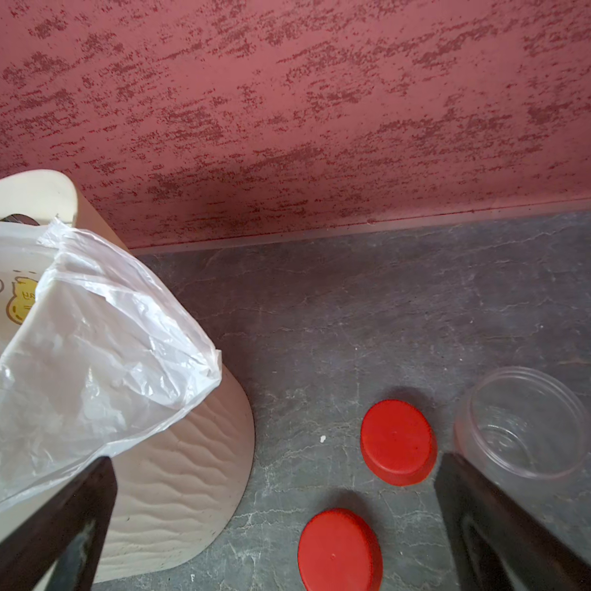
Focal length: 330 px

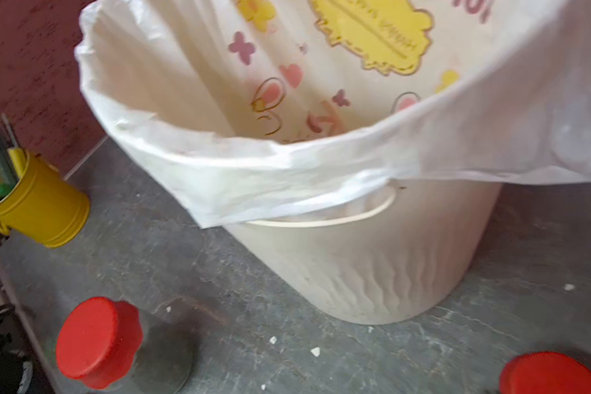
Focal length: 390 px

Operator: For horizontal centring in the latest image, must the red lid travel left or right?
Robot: Left.
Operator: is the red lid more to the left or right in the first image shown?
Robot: Right.
